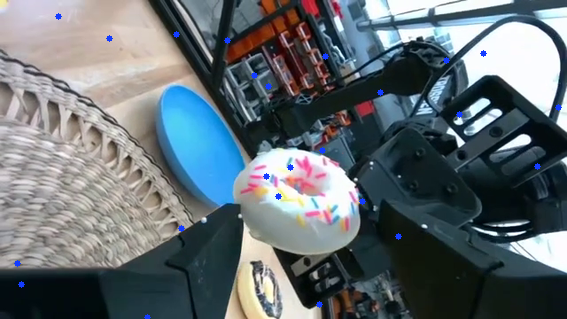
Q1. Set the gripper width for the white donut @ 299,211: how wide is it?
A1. 47 mm

